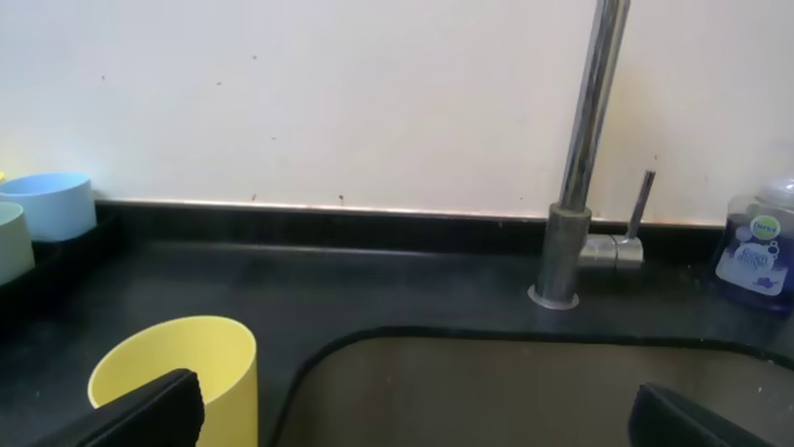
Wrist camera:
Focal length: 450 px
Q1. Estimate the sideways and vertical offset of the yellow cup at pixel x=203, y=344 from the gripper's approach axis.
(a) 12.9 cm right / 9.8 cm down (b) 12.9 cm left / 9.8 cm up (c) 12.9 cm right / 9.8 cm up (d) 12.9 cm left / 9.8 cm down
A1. d

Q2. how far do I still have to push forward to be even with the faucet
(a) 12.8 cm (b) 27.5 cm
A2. b

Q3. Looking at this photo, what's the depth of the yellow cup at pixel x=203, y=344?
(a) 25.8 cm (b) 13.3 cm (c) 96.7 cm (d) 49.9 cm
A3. a

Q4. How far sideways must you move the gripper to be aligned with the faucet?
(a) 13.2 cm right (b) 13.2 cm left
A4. a

